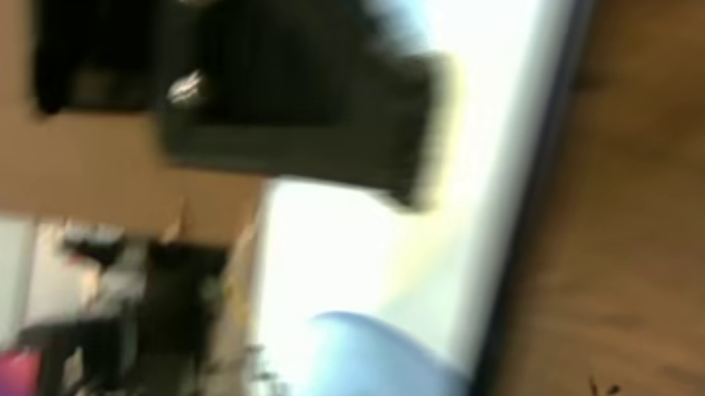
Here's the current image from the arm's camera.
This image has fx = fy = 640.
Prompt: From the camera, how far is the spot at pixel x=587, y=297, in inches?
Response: Roughly 14.8 inches.

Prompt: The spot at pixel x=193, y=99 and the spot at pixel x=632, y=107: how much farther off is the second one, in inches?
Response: Roughly 9.1 inches.

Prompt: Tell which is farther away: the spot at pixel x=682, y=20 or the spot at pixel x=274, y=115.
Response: The spot at pixel x=682, y=20.

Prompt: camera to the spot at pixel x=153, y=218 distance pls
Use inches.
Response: Roughly 34.2 inches.

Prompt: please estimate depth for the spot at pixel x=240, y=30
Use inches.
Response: Roughly 4.7 inches.

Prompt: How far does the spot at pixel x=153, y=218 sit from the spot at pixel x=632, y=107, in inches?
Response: Roughly 26.2 inches.

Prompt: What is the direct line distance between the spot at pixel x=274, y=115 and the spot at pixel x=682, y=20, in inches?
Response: Roughly 12.0 inches.

